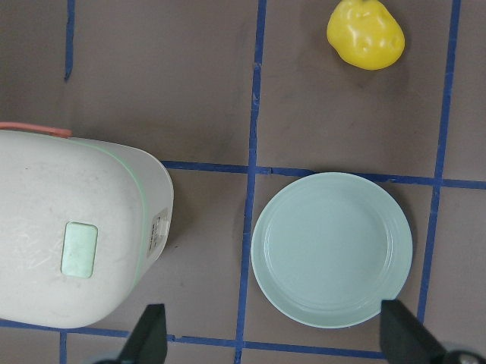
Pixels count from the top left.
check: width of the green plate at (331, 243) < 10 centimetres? no
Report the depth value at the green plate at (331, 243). 457 millimetres from the camera.
